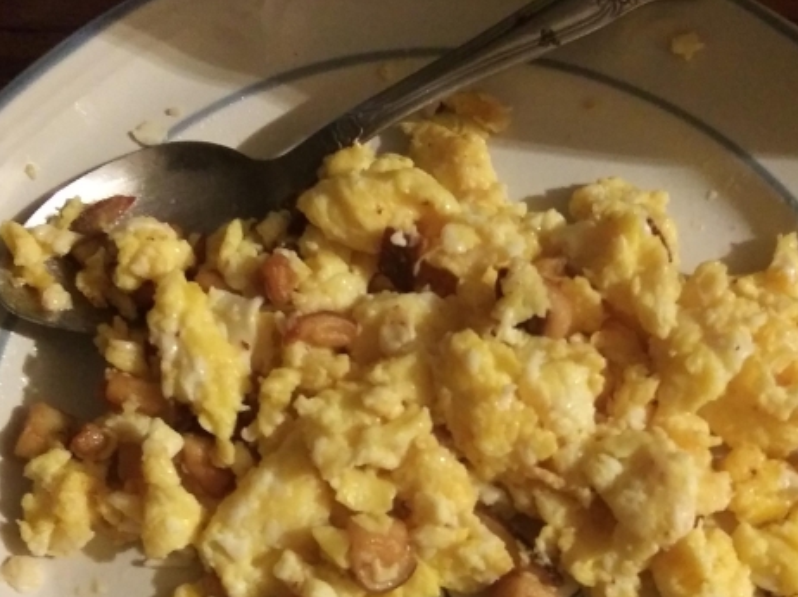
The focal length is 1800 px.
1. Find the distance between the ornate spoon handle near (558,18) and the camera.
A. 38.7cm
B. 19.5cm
A
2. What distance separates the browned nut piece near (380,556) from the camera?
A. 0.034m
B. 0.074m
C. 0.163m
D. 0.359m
D
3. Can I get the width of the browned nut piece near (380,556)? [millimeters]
13mm.
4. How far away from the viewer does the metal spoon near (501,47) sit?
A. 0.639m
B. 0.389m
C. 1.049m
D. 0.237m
B
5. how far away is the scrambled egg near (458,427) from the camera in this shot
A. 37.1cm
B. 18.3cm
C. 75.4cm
A
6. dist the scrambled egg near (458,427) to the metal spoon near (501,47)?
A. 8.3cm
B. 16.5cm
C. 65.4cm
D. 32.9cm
A
